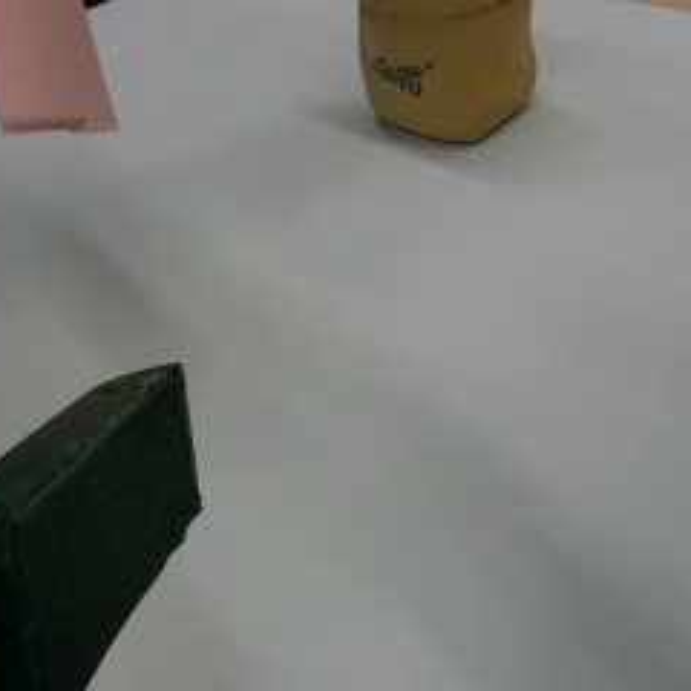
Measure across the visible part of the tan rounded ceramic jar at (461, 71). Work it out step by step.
Physical span ≈ 7.8 cm
Edges: (364, 71), (534, 71)
Span in the image = 534 - 364 = 170 px
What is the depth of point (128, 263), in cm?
26.6
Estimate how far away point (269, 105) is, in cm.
35.1
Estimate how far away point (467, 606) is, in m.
0.148
